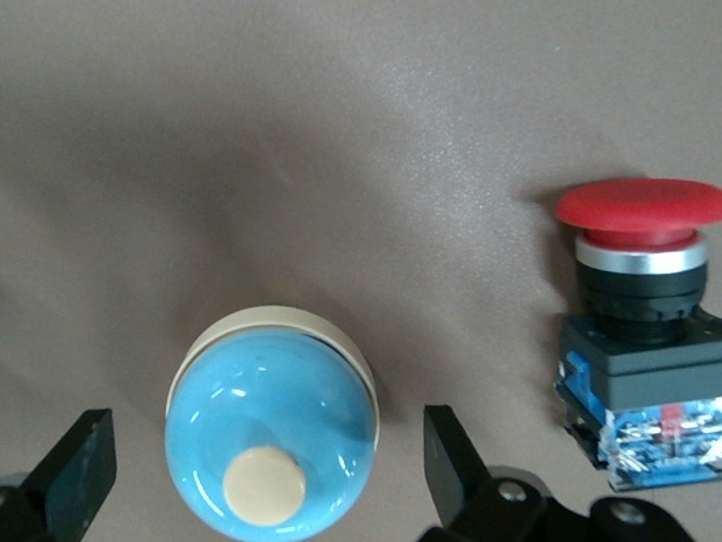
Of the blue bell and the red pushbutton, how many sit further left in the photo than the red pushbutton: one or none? one
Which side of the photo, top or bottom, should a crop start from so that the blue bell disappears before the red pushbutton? bottom
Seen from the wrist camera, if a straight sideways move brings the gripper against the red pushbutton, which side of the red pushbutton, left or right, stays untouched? right
